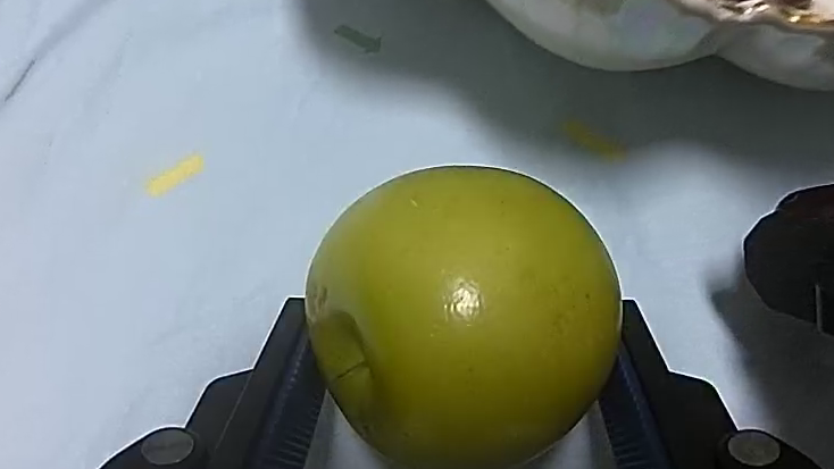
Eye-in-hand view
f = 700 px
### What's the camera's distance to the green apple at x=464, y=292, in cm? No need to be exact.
9

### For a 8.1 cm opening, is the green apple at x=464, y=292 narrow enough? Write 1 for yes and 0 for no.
1

